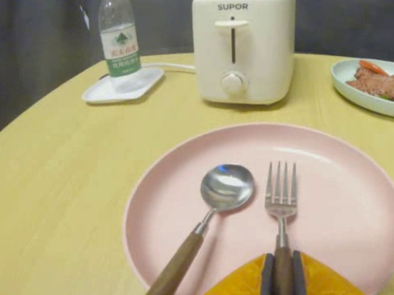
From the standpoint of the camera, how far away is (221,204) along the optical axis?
0.212 metres

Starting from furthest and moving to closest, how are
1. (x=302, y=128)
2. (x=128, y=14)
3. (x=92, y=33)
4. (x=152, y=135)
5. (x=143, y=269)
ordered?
(x=92, y=33) > (x=128, y=14) > (x=152, y=135) > (x=302, y=128) > (x=143, y=269)

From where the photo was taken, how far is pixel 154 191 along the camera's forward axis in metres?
0.230

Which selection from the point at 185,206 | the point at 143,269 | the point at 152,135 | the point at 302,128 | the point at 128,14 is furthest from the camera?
the point at 128,14

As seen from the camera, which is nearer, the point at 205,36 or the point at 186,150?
the point at 186,150

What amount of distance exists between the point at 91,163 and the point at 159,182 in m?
0.124

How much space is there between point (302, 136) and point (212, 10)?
0.667 feet

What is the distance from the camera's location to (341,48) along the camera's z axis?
59.0 cm

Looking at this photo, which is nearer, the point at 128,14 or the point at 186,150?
the point at 186,150

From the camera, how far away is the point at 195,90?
1.465 ft

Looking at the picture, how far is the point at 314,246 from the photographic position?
165 mm

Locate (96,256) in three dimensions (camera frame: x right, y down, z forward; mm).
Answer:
(-90, 98, 195)

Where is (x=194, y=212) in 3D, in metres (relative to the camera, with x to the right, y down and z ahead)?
(-0.004, 0.060, 0.215)

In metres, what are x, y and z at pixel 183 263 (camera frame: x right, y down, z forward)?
(-0.013, 0.078, 0.149)

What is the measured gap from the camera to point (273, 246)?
0.570 feet

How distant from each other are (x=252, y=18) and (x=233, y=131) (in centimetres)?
15.5

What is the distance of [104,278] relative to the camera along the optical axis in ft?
0.577

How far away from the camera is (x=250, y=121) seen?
0.338 meters

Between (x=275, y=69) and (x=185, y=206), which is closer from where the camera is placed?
(x=185, y=206)

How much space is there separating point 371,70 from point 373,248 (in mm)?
370

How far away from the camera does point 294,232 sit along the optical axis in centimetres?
18.1

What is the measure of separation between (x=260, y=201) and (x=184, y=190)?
6.7 centimetres

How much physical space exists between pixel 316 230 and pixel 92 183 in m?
0.228
